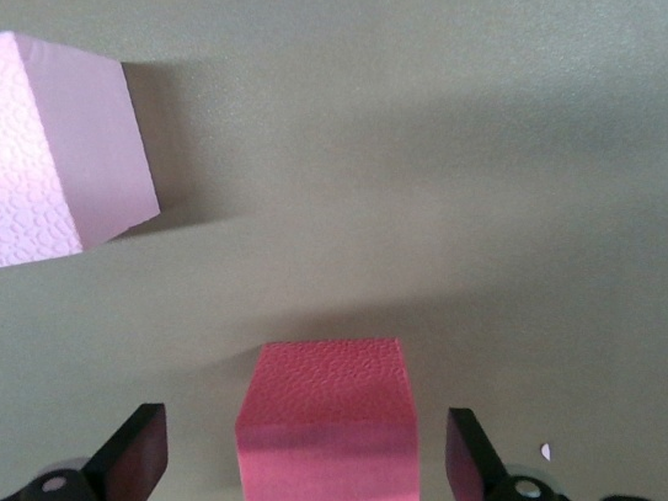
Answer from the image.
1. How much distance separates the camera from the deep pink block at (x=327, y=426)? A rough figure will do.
14 cm.
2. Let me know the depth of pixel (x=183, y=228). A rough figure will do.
19 cm.
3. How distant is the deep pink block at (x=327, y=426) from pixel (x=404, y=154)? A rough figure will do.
10 cm.
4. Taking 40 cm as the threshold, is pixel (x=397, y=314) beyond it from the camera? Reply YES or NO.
NO.
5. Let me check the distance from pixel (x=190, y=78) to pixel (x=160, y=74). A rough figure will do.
1 cm.
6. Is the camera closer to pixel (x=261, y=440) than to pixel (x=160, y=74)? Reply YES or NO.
YES.
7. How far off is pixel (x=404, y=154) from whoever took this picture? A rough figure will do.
19 cm.
